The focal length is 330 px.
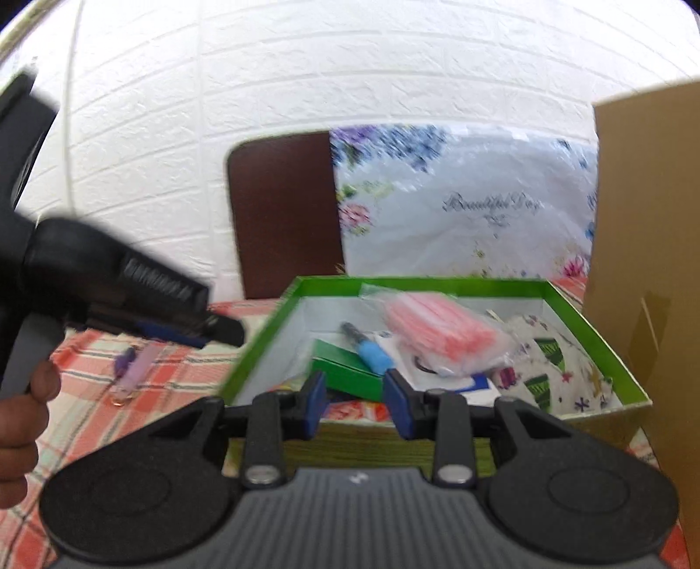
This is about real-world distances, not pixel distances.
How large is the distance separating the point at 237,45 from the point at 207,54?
5.2 cm

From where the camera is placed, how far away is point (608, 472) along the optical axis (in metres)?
0.046

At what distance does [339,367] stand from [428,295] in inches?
4.17

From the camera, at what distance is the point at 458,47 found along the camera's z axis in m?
0.383

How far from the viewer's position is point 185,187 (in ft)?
1.485

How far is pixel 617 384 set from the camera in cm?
17.3

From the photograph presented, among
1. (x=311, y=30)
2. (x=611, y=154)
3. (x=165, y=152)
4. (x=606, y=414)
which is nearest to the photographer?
(x=606, y=414)

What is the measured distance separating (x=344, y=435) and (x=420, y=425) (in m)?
0.076

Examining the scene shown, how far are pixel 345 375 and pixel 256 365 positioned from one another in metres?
0.070

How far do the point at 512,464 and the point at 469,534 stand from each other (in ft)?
0.070

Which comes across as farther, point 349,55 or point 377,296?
point 349,55

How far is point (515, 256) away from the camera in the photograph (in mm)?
490

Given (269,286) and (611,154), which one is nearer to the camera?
(611,154)

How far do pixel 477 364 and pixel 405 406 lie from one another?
0.145 m

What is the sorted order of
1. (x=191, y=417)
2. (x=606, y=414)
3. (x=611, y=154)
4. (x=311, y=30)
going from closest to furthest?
(x=191, y=417), (x=606, y=414), (x=611, y=154), (x=311, y=30)

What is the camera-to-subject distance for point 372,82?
0.408 meters

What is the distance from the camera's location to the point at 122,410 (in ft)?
0.816

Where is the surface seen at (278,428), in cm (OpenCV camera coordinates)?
(-2.0, 3.1, 7.4)

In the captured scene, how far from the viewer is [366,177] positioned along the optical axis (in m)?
0.440

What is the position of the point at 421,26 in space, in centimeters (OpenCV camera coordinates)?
(9.9, -43.5, 36.9)

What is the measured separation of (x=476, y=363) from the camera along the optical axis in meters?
0.226

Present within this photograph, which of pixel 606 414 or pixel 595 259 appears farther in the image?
pixel 595 259

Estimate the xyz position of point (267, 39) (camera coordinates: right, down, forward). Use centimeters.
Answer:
(-14.3, -41.0, 36.9)
